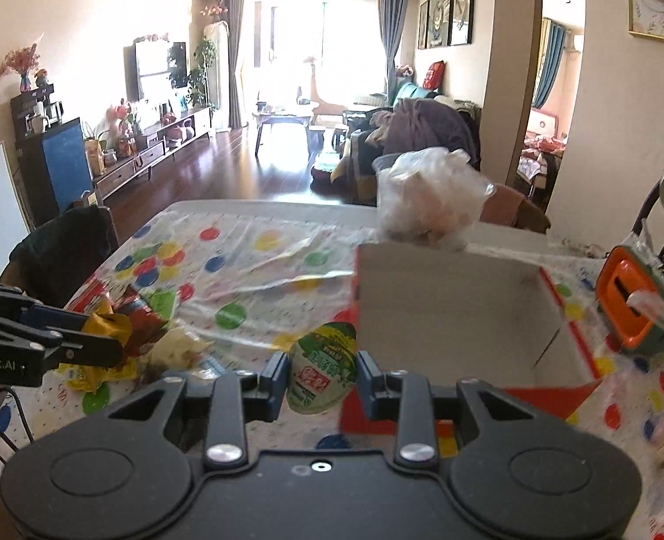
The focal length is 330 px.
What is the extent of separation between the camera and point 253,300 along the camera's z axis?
49.0cm

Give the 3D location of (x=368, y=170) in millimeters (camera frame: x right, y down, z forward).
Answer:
(236, -647, 2053)

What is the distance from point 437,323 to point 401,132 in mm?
1691

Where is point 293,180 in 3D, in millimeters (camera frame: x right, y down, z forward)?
(-364, -848, 3007)

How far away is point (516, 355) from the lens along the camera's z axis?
1.361ft

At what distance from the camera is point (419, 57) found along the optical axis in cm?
355.9

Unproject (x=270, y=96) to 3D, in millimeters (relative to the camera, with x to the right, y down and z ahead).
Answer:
(-881, -2556, 4279)

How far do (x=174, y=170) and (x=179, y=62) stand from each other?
1667mm

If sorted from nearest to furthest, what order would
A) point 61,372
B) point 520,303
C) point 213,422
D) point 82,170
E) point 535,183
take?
point 213,422 < point 61,372 < point 520,303 < point 82,170 < point 535,183

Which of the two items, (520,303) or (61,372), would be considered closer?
(61,372)

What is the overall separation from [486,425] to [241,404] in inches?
2.33

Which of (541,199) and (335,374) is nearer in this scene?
(335,374)

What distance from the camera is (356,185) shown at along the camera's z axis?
2.150 m

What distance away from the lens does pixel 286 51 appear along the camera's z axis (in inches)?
158.63

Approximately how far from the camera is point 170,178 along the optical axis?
3040mm

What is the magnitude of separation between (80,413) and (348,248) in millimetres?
523

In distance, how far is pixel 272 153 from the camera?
3665mm

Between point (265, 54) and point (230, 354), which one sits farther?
point (265, 54)

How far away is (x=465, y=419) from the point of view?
0.241 ft

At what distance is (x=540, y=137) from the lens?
120.08 inches

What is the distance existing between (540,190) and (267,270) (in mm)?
3520

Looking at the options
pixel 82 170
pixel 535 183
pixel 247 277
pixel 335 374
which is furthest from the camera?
pixel 535 183

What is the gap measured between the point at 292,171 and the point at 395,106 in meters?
1.435
